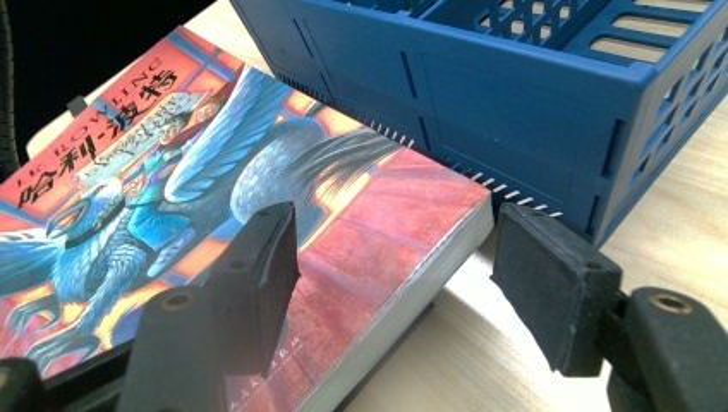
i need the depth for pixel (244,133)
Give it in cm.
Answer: Looks like 18.3 centimeters.
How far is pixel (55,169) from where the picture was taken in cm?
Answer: Maybe 21.8 centimeters.
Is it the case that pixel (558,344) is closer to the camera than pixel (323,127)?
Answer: Yes
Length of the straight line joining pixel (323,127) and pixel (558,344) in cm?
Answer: Best guess: 12.5 centimeters.
